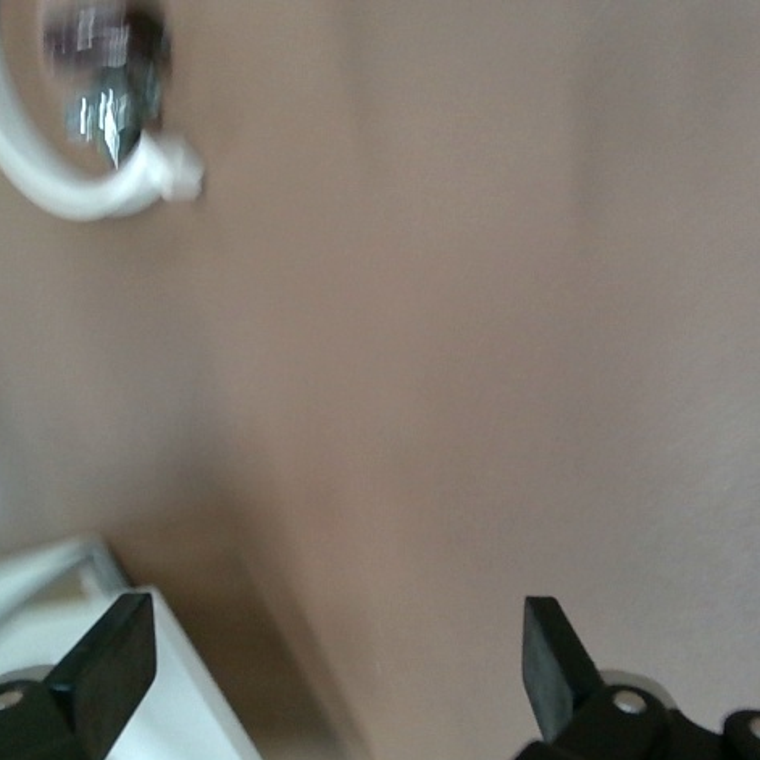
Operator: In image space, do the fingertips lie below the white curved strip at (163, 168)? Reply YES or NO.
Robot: YES.
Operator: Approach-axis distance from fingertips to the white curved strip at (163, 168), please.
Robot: 18.0 centimetres.
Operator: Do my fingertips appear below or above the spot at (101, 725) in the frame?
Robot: Above.
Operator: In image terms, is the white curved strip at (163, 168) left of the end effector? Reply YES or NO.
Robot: YES.
